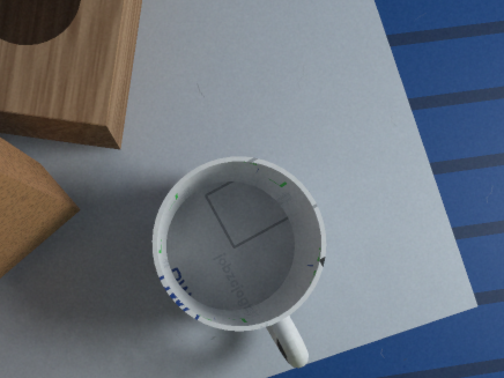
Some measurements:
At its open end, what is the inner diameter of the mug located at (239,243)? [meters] About 0.073 m
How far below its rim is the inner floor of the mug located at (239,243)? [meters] About 0.062 m
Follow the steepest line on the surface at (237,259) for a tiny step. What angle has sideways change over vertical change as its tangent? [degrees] About 90 deg
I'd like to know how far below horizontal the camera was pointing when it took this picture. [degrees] About 82 deg
